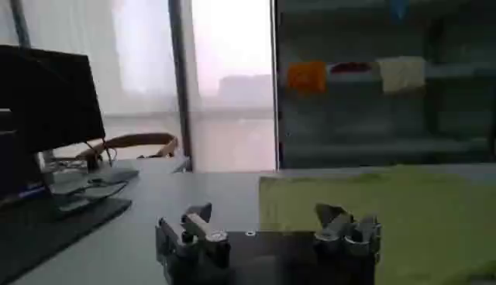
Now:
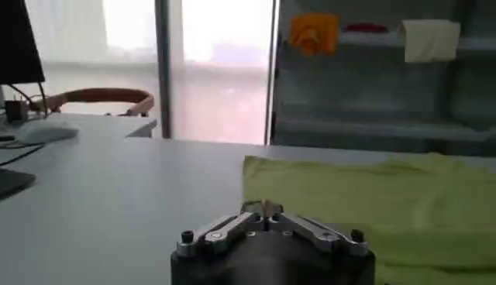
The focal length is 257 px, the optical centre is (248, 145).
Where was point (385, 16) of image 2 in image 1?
[367, 54]
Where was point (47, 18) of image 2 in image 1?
hidden
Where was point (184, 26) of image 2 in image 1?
[200, 77]
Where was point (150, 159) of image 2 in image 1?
[195, 186]
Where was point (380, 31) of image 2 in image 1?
[361, 70]
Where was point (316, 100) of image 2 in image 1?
[317, 128]
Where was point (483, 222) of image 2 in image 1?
[411, 206]
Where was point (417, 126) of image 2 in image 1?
[405, 144]
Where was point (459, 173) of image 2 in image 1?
[412, 178]
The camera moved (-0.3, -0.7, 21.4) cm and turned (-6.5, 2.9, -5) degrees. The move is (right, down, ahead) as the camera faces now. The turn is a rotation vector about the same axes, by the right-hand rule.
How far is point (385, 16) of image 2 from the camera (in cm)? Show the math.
In image 1: (367, 54)
Lens distortion: small
With the camera's turn undone = (367, 54) rotated by (6.5, -2.9, 5) degrees = (365, 33)
Shift in x = 365 - 385 = -20 px
Pixels from centre = 365 - 248 = 117 px
Depth = (focal length · move right - pixels from centre · move ahead) / shift = (257 · (-0.3) - 117 · 21.4) / (-20) = (-77.1 - 2503.8) / (-20) = -2580.9 / (-20) = 129.0 cm
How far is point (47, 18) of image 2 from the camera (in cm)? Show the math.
In image 1: hidden, so can't triangulate
Depth ≈ 161.3 cm
